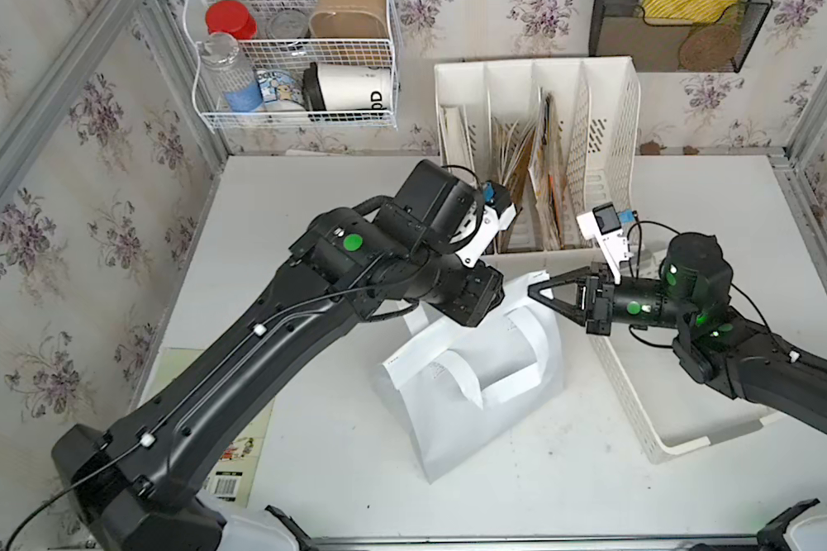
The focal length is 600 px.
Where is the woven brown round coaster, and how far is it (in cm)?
(705, 49), 99.0 cm
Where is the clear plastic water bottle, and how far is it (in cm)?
(236, 84), 92.4 cm
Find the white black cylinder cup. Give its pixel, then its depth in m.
(325, 87), 0.936 m
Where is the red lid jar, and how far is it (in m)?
(233, 16), 0.933 m
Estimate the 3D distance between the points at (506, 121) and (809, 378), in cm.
66.8
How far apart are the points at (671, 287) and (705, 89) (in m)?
0.64
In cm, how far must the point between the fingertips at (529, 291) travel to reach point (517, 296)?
1.7
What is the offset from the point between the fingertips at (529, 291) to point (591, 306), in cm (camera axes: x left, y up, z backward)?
-7.0, -1.4, 3.4
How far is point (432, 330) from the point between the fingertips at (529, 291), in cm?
13.1
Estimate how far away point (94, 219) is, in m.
0.89
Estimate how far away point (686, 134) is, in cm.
124.5
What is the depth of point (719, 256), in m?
0.64
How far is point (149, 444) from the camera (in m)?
0.40
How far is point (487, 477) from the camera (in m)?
0.83
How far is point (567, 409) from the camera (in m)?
0.89
